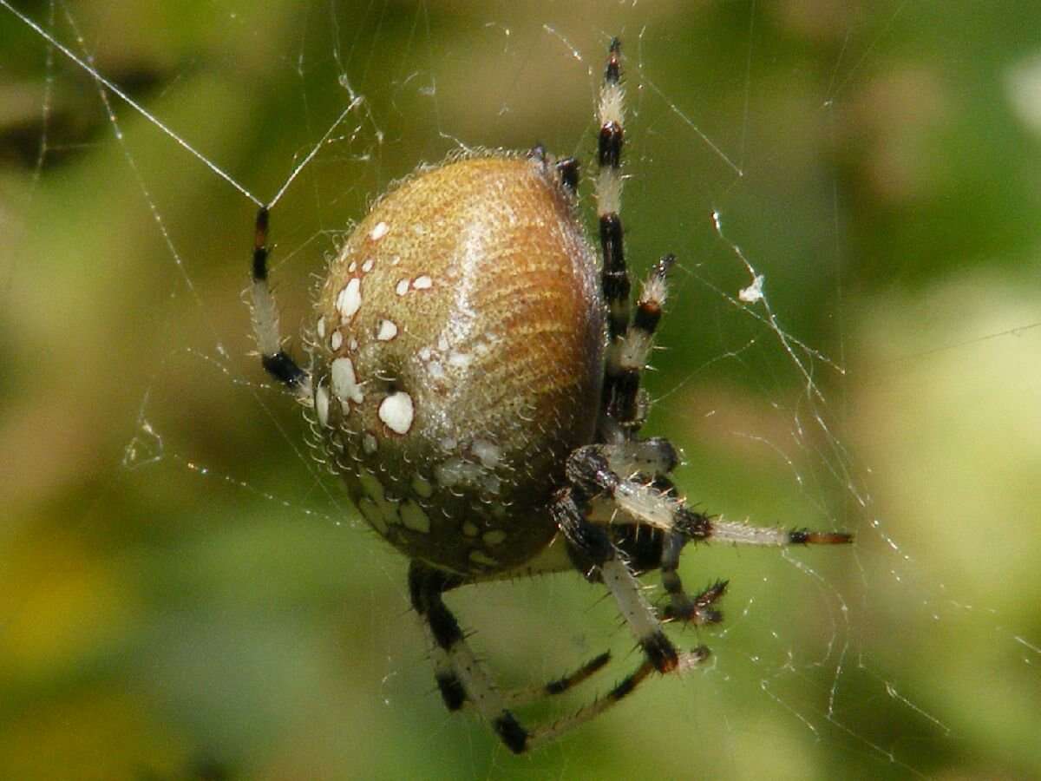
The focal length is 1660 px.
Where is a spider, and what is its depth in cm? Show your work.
Position in the image: (501, 403)
Edges: (428, 168), (600, 710)
Size in pixels = √((600 - 428)² + (710 - 168)²) = 569 px
Real size ≈ 2.0 cm
Distance = focal length · real size / size in pixels = 1660 · 2.0 / 569 = 5.8 cm
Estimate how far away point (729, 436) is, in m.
0.070
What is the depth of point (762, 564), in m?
0.069
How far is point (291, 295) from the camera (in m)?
0.080
